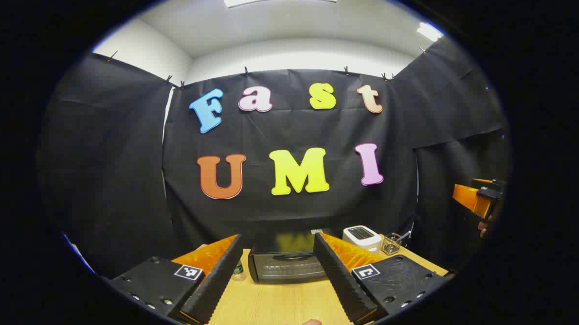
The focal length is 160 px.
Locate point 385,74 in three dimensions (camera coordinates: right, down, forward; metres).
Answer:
(0.936, -0.966, 1.048)

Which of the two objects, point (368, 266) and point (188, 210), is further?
point (188, 210)

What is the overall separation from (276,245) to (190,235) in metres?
0.69

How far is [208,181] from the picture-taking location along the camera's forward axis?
81.7 cm

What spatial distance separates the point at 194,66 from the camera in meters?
0.99

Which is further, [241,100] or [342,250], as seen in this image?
[241,100]

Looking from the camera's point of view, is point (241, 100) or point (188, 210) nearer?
point (188, 210)

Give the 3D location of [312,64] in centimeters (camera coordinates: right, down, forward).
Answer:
(20.0, -92.0, 103.5)

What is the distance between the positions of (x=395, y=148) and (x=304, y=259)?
90.6 cm

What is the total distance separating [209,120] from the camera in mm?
887

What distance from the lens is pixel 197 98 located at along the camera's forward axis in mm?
897

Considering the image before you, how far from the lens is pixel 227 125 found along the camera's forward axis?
0.89m

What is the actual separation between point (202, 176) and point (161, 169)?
29.8cm

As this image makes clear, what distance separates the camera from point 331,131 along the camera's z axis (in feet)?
3.06

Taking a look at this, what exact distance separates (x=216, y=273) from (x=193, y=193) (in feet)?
2.98

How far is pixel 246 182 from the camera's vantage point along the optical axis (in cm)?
82.9

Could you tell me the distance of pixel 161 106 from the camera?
0.72m
